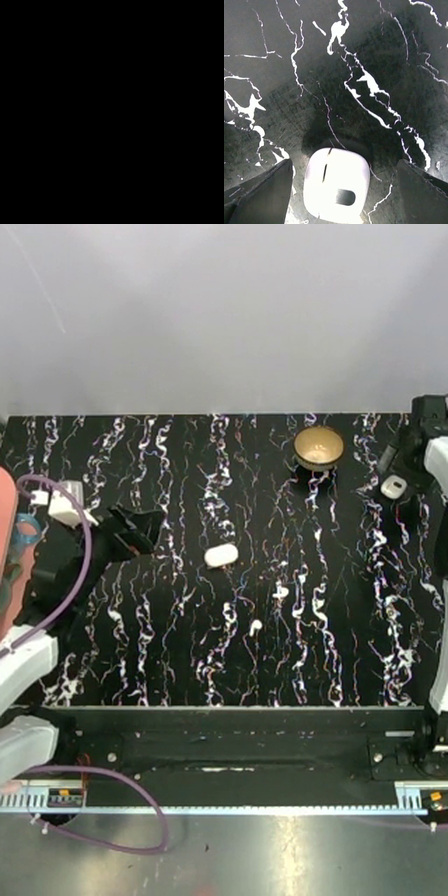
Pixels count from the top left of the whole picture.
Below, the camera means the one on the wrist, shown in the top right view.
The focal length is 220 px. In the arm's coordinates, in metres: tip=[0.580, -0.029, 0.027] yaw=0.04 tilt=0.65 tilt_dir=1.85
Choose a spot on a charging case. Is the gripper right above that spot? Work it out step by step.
Charging case: pixel (334, 187)
Where the gripper would land: (343, 163)
Gap right in the picture ~ -0.004 m
Gap up in the picture ~ -0.013 m
Picture right, in the arm's axes = (cos(yaw), sin(yaw)) = (cos(0.04), sin(0.04)) = (0.999, 0.040)
Picture up, in the arm's axes = (-sin(yaw), cos(yaw)) = (-0.040, 0.999)
Move = gap right * picture right + gap up * picture up = -0.004 * (0.999, 0.040) + (-0.013) * (-0.040, 0.999) = (-0.003, -0.013) m
New position = tip + move = (0.580, -0.029) + (-0.003, -0.013) = (0.577, -0.042) m
Length of the move = sqrt((-0.003)**2 + (-0.013)**2) = 0.013 m
Lined up (within 0.02 m)? 0.013 < 0.02, so yes
